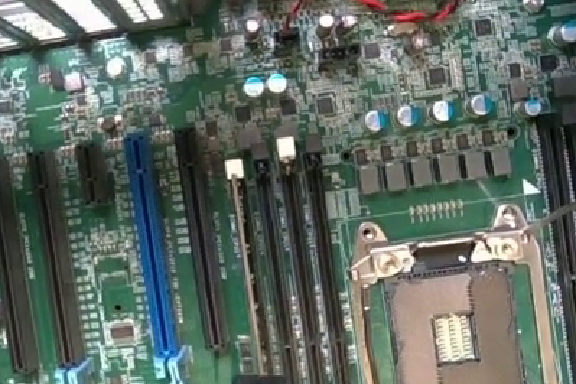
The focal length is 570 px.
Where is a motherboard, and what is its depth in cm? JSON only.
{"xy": [134, 221], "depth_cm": 23.8}
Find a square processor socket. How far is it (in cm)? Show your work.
Position in the image: (452, 319)
Opposite edges: (394, 349), (515, 333)
Span in pixels = sqrt((515 - 394)**2 + (349 - 333)**2) = 122 px
Physical span ~ 4.9 cm
Depth = focal length * physical span / span in pixels = 570 * 4.9 / 122 = 22.9 cm
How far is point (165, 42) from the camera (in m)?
0.237
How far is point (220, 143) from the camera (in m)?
0.234
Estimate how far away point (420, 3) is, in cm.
22.9
